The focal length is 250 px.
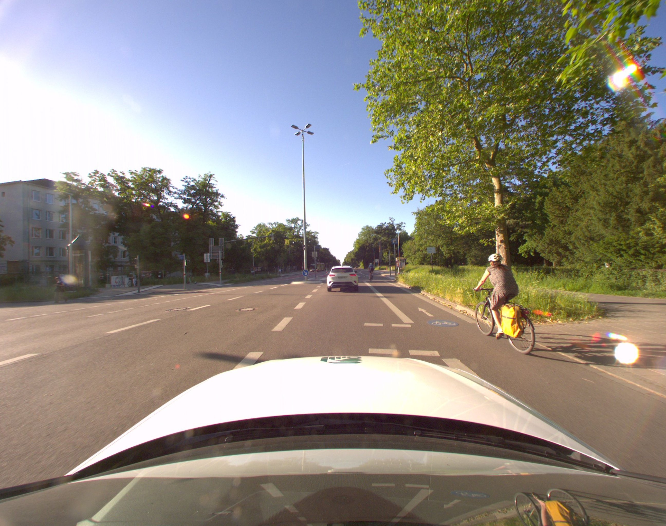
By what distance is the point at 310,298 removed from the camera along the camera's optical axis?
11.3m

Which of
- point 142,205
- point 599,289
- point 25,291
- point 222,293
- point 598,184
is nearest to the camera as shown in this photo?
point 599,289

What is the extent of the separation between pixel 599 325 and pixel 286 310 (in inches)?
318

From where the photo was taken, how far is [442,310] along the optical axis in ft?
26.4

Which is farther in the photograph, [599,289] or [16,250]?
[16,250]

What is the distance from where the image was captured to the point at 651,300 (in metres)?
8.32

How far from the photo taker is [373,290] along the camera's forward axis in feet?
46.6

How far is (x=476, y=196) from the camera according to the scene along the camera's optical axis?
1239 cm

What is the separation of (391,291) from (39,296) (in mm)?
26904

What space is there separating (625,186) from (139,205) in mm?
66226

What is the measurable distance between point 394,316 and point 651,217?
28.2 m

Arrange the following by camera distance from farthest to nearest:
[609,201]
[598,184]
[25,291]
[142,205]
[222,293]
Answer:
[142,205] → [598,184] → [609,201] → [25,291] → [222,293]

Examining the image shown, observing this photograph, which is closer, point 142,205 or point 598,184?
point 598,184

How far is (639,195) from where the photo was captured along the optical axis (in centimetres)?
2096

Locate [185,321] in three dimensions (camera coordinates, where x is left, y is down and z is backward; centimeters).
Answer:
(427, 167, -698)

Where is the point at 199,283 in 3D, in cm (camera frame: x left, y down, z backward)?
(1806, 280, -3252)

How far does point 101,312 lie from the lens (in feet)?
31.2

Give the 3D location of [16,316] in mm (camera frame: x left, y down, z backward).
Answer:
(12522, 2121, -9722)

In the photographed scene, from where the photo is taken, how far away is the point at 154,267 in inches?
1372

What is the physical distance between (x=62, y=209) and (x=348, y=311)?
5310 centimetres

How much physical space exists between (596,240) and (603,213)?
389 cm

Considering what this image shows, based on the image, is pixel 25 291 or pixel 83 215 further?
pixel 83 215

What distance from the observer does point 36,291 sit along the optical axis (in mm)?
20345
